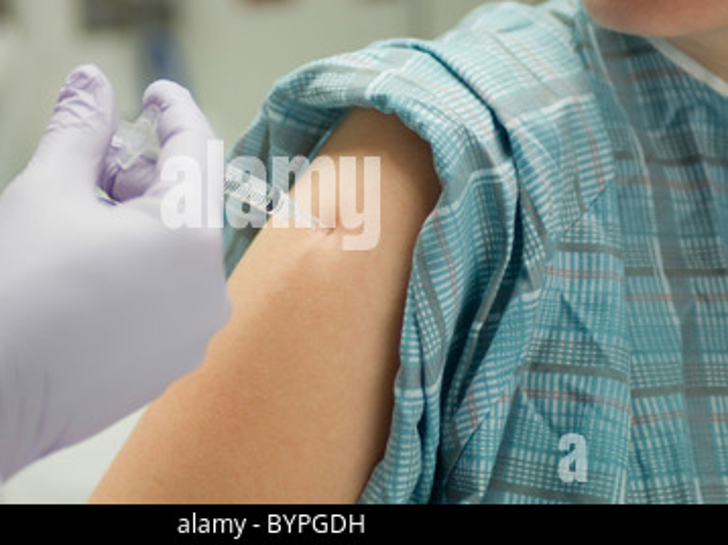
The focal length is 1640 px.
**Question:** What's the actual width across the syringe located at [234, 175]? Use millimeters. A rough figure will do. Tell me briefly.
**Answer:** About 14 mm.

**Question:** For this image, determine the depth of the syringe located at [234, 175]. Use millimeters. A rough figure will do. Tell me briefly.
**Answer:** Close to 659 mm.

